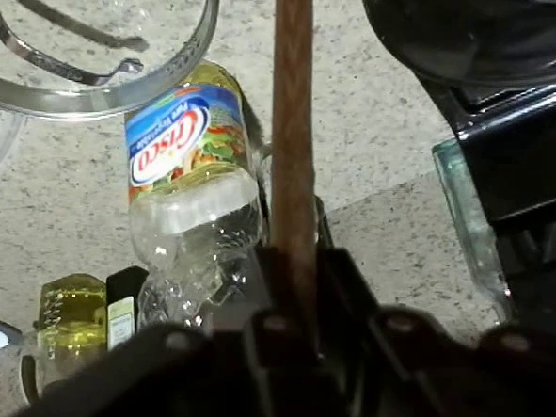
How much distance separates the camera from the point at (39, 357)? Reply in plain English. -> Close to 33.4 in.
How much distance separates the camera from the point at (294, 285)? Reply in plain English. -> Close to 6.0 in.
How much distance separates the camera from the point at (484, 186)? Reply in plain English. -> Close to 23.8 in.
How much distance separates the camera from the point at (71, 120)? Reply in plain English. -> Close to 22.3 in.
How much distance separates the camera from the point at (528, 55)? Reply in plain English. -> Close to 21.7 in.
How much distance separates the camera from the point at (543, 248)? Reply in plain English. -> Close to 22.0 in.
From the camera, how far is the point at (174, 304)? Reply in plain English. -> About 18.8 in.
